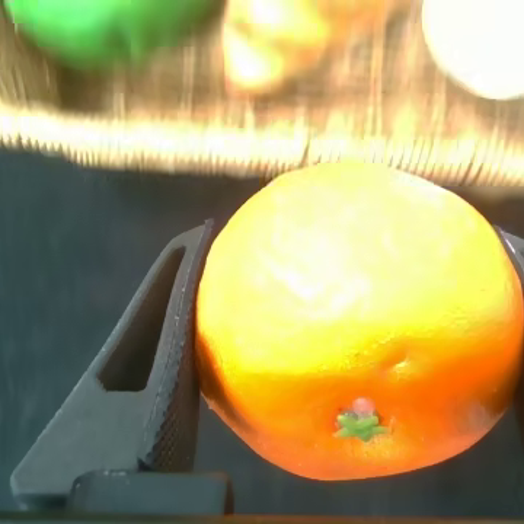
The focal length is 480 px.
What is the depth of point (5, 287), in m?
0.234
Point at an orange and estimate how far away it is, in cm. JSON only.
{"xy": [361, 303], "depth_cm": 8.5}
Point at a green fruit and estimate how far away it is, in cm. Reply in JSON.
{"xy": [99, 34], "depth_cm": 17.1}
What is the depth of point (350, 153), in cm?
15.6
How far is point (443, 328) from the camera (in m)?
0.088
